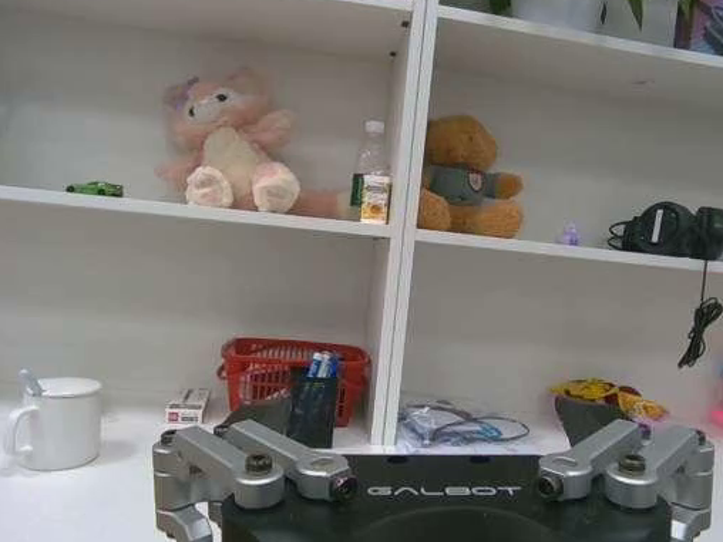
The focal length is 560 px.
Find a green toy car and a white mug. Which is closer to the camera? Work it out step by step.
Green toy car: at (96, 189), depth ≈ 83.9 cm
White mug: at (56, 421), depth ≈ 67.6 cm
Comparison: 67.6 < 83.9
Closer to the camera: white mug
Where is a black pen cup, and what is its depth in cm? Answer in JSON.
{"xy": [315, 400], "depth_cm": 83.5}
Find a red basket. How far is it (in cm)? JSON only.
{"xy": [289, 366], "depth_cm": 90.0}
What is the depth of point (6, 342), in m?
1.01
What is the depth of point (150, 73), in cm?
101.9
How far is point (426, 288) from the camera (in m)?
1.12
